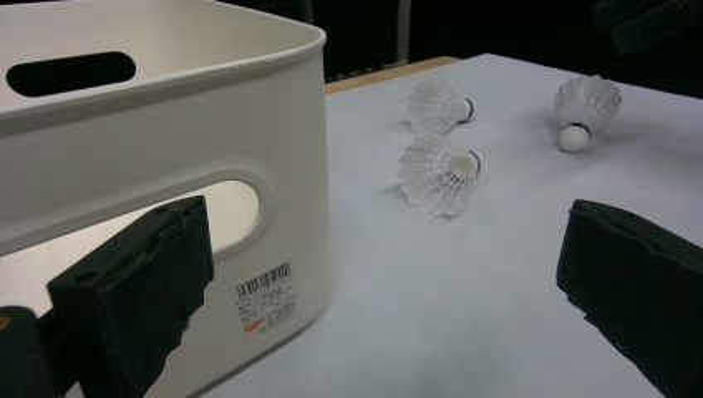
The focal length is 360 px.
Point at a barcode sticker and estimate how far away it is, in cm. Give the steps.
Pixel: (264, 294)
Edge pixels: (240, 313), (294, 288)
Size in the image = √((294 - 240)² + (313 - 288)²) = 60 px
Actual size ≈ 2.6 cm
Distance from the camera = focal length × actual size / size in the image = 360 × 2.6 / 60 = 15.6 cm
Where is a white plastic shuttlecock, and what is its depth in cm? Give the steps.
Pixel: (440, 168)
Edge pixels: (400, 158), (467, 190)
Size in the image = √((467 - 400)² + (190 - 158)²) = 74 px
Actual size ≈ 6.0 cm
Distance from the camera = focal length × actual size / size in the image = 360 × 6.0 / 74 = 29.2 cm
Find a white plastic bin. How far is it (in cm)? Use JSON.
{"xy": [211, 120], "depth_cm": 10.9}
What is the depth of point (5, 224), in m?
0.09
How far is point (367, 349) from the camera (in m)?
0.19
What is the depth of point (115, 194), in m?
0.10
